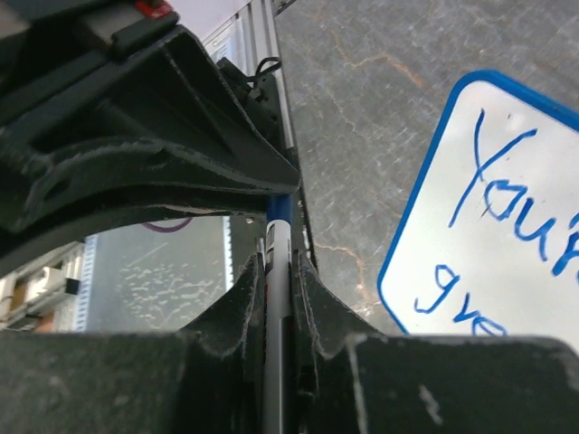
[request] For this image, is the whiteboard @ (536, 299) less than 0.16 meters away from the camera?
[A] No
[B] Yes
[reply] [A] No
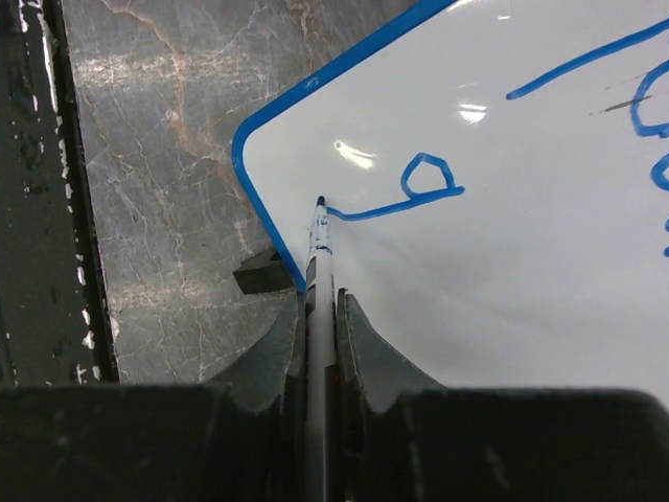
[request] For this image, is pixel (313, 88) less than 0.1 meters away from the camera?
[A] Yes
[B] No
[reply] [B] No
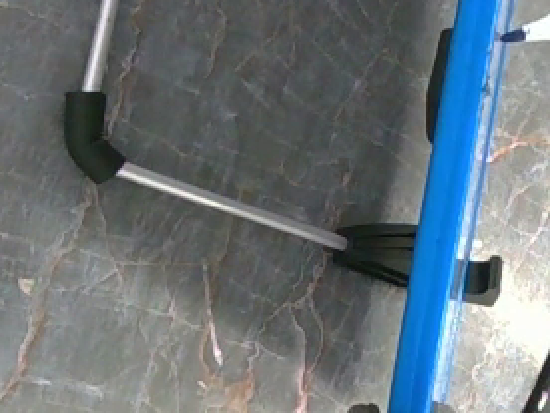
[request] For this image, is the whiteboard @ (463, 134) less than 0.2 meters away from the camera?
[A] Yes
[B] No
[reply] [A] Yes
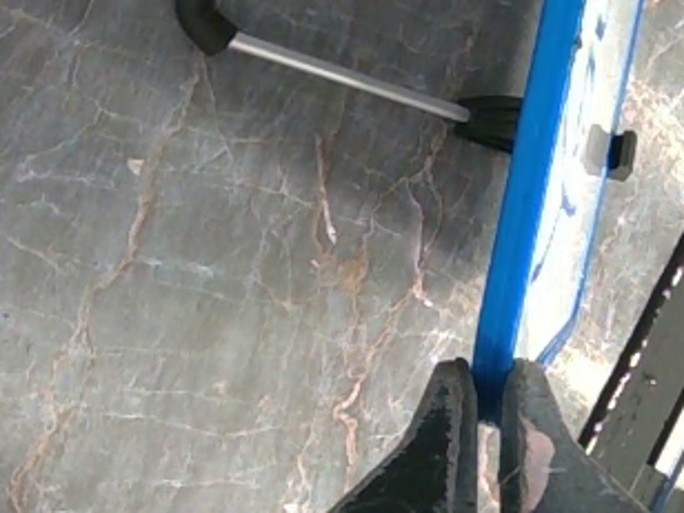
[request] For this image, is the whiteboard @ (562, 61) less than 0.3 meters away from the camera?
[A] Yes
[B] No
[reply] [A] Yes
